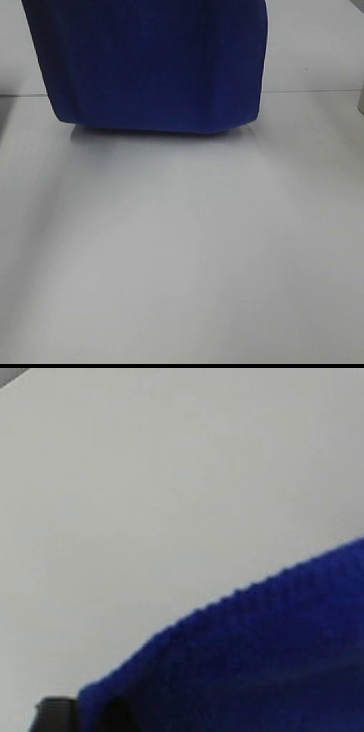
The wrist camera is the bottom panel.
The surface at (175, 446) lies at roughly 819mm from the camera.
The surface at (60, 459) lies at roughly 845mm from the camera.
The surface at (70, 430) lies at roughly 872mm from the camera.
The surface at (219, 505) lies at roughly 755mm from the camera.
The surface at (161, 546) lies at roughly 737mm from the camera.
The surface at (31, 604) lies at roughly 721mm from the camera.
